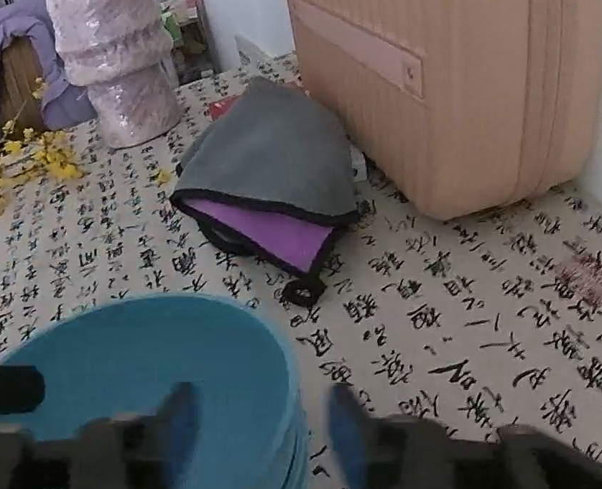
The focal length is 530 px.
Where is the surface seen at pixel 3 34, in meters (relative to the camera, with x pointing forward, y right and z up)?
(1.045, -0.685, 0.502)

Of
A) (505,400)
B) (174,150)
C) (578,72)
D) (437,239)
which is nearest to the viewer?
(505,400)

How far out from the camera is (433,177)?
35.2cm

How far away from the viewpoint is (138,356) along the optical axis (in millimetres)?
248

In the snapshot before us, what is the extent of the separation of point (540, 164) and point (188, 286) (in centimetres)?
27.7

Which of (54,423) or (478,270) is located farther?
(478,270)

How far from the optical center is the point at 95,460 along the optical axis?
0.07m

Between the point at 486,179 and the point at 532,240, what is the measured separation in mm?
64

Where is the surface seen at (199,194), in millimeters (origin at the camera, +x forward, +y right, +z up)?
(433, -83, 42)

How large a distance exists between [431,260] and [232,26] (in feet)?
4.66

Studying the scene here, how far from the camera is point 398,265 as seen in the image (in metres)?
0.38

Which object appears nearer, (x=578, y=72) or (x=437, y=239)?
(x=578, y=72)

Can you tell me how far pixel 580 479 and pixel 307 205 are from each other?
11.78 inches

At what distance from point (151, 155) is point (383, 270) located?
34.3cm

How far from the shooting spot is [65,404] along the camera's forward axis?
23.9 centimetres

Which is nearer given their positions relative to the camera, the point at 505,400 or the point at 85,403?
the point at 85,403

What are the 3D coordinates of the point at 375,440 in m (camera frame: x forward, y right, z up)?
(0.090, 0.014, -0.035)

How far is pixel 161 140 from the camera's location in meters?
0.63

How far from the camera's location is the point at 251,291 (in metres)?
0.37

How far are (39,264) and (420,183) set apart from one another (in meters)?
0.35

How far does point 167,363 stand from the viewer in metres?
0.25

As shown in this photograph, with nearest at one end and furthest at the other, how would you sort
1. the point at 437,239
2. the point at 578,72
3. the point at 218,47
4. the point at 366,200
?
the point at 578,72 → the point at 437,239 → the point at 366,200 → the point at 218,47

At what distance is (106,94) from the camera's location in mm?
589
